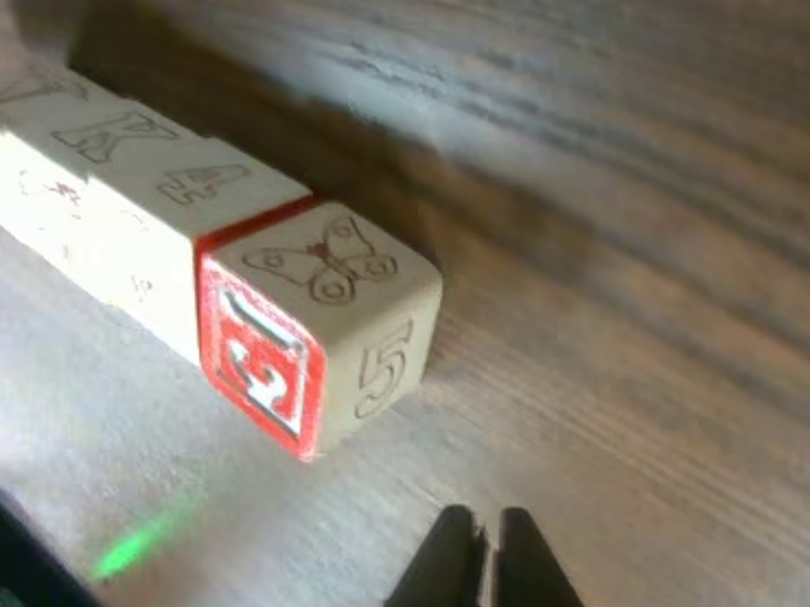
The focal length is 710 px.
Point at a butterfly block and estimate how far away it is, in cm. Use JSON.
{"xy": [320, 292], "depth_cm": 11.7}
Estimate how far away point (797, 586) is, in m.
0.11
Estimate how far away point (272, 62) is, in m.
0.13
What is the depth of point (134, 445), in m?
0.25
